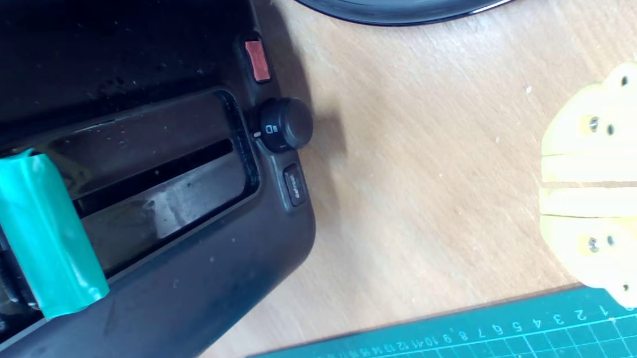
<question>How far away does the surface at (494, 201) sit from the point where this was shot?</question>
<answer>29.1 centimetres.</answer>
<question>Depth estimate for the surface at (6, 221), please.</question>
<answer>14.6 centimetres.</answer>
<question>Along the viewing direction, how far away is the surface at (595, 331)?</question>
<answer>27.8 centimetres.</answer>
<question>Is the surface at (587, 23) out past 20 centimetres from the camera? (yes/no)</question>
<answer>Yes.</answer>
